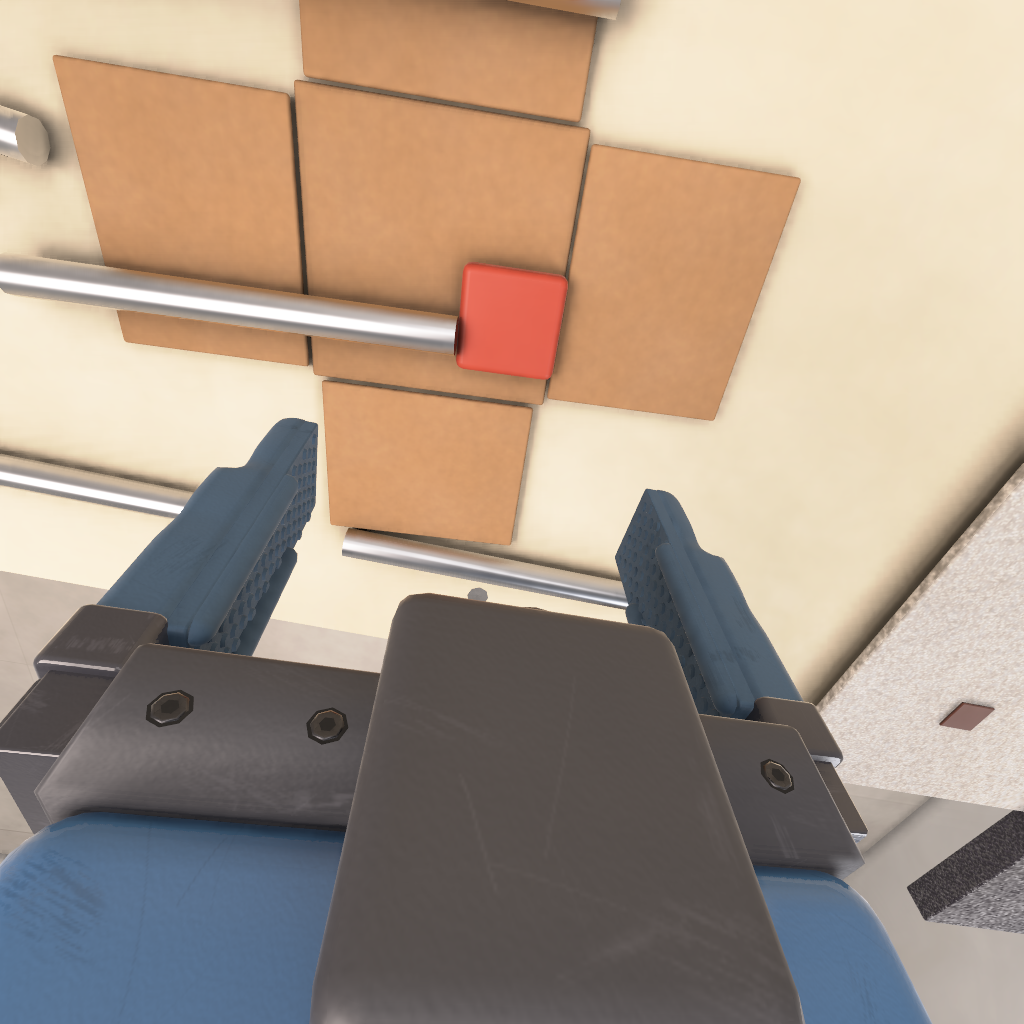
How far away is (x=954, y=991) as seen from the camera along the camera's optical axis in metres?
1.59

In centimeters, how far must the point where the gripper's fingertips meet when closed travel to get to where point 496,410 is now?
12.8

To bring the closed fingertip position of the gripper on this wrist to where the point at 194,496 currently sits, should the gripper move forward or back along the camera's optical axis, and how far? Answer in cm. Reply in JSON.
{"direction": "back", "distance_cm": 5.2}

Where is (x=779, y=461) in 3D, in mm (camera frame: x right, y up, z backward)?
(151, 29, -297)

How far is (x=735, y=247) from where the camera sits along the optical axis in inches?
9.22

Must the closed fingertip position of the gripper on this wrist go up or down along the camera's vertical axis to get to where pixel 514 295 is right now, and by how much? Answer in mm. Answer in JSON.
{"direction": "up", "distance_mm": 93}

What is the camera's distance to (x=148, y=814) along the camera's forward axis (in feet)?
0.18

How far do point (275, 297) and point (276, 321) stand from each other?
1.0 centimetres

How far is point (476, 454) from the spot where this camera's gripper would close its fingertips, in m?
0.14

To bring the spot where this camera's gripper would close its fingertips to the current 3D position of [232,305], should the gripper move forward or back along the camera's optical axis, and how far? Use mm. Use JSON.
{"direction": "forward", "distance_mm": 75}

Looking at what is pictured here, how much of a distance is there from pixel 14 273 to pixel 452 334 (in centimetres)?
19.0

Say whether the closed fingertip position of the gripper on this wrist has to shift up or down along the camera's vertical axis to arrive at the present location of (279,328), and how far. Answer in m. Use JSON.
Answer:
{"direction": "up", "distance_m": 0.079}

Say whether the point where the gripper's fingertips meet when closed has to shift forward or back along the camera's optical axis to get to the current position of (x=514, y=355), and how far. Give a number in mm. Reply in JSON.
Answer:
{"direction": "forward", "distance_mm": 94}

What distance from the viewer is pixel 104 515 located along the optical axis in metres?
0.32

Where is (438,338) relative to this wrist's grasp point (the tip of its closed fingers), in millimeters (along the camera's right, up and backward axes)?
(-24, 74, -82)

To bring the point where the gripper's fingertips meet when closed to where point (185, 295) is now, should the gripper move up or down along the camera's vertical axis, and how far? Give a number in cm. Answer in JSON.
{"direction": "up", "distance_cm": 9.0}

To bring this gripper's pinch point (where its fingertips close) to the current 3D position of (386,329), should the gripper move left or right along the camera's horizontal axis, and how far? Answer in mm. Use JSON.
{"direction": "left", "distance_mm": 47}

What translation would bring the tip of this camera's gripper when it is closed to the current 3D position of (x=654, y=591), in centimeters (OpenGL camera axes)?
(4.7, -2.6, 1.9)

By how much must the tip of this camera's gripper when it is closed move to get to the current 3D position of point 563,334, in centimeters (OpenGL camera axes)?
(3.4, 8.1, -9.7)
